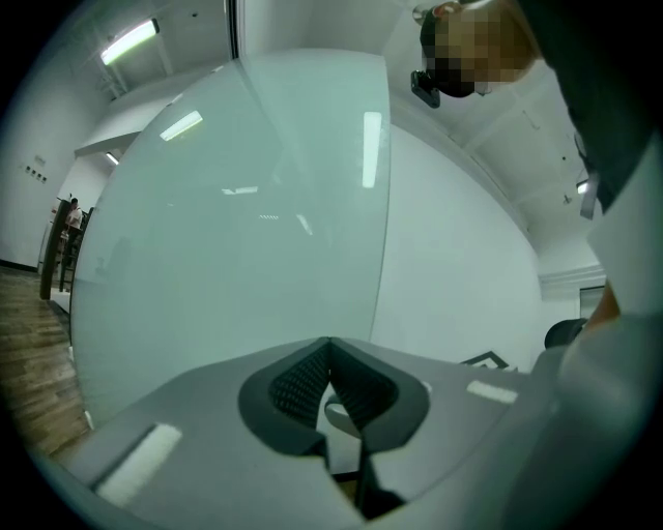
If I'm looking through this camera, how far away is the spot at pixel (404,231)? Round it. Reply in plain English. 68 cm or so.
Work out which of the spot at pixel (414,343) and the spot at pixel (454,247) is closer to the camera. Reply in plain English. The spot at pixel (414,343) sits closer.
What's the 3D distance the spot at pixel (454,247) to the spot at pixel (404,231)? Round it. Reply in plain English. It comes to 36 cm.
